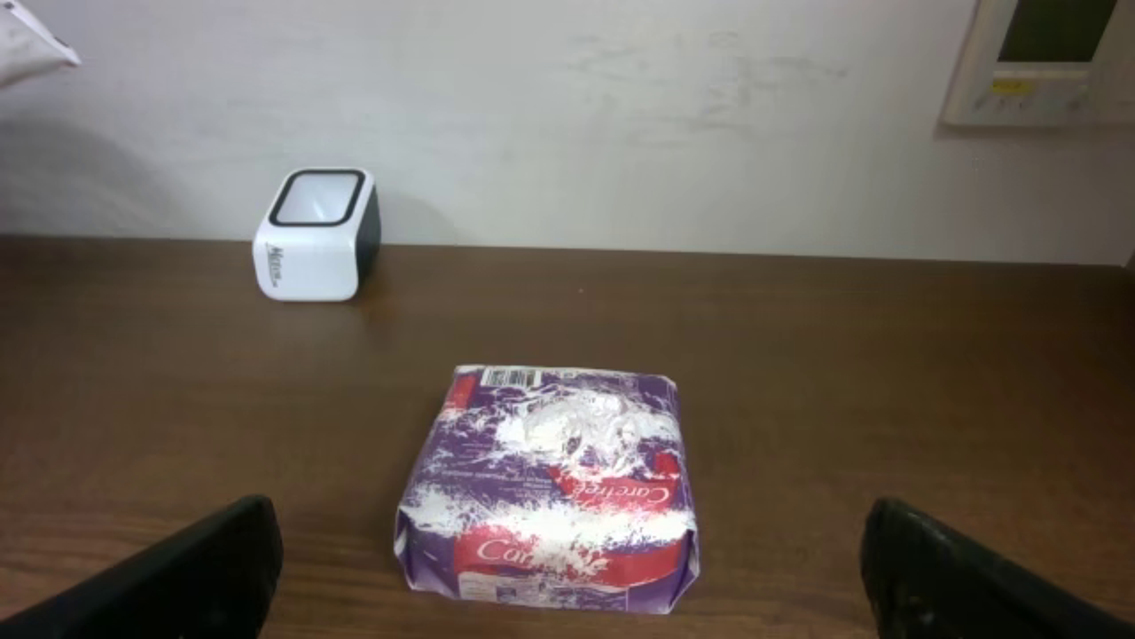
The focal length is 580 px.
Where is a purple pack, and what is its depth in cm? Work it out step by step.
Pixel: (545, 522)
Edge pixels: (410, 480), (690, 495)
Span in the image = √((690 − 410)² + (495 − 480)²) = 280 px
True span ≈ 12.3 cm
Distance = focal length × true span / span in the image = 580 × 12.3 / 280 = 25.5 cm
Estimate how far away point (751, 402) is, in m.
0.401
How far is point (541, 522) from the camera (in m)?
0.240
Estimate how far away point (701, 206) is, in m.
0.604
